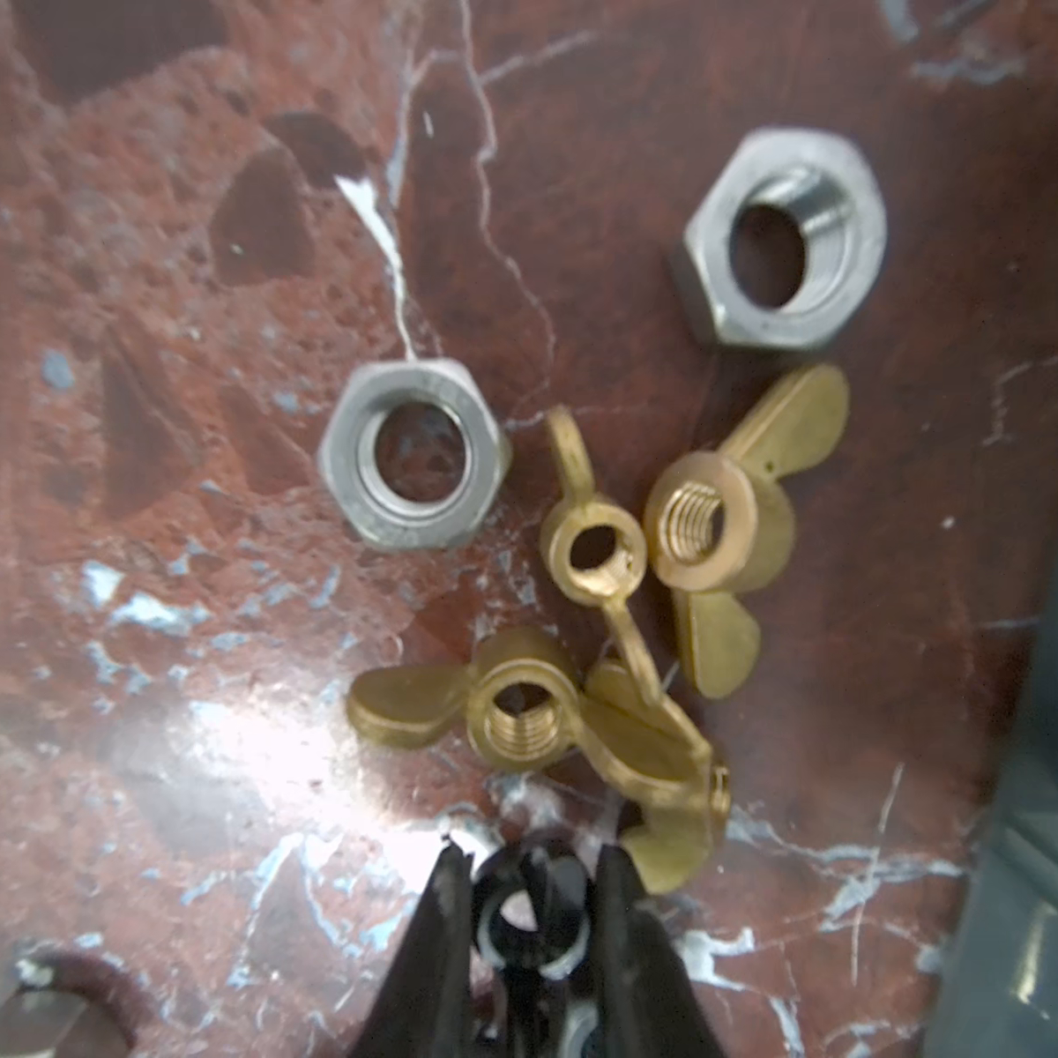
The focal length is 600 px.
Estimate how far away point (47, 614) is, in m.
0.10
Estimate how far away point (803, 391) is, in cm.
8.2
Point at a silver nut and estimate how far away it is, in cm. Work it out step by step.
Pixel: (797, 170)
Edge pixels: (706, 196), (863, 299)
Span in pixels = sqrt((863 - 706)^2 + (299 - 196)^2) = 188 px
True span ≈ 2.4 cm
Distance = focal length * true span / span in pixels = 600 * 2.4 / 188 = 7.7 cm
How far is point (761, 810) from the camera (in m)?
0.11
